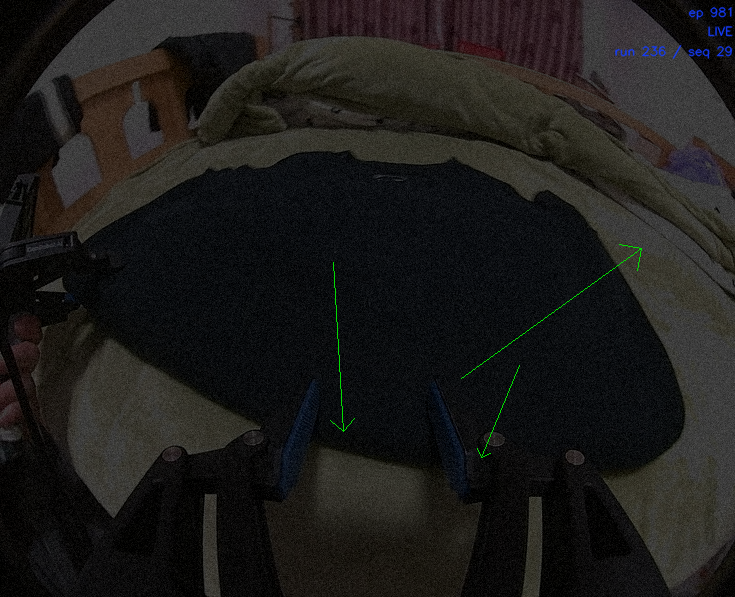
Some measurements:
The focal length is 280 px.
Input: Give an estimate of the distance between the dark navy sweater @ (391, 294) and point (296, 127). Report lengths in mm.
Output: I'd say 703 mm.
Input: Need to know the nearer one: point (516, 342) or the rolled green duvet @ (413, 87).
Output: Point (516, 342) is the nearer one.
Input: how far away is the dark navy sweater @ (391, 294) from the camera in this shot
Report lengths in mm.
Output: About 180 mm from the camera.
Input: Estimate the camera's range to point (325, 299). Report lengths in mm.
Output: Point (325, 299) sits about 178 mm away.
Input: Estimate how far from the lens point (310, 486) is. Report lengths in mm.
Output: Close to 116 mm.
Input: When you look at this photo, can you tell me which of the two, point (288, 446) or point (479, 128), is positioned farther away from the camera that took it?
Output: Point (479, 128) is further away.
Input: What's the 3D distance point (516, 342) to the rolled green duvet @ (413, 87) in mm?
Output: Close to 581 mm.
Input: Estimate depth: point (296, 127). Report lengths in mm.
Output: Somewhere near 629 mm.
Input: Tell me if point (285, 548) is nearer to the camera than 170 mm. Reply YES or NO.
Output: YES
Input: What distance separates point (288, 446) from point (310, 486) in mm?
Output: It's about 60 mm.
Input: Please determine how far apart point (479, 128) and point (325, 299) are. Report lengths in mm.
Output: That's roughly 571 mm.
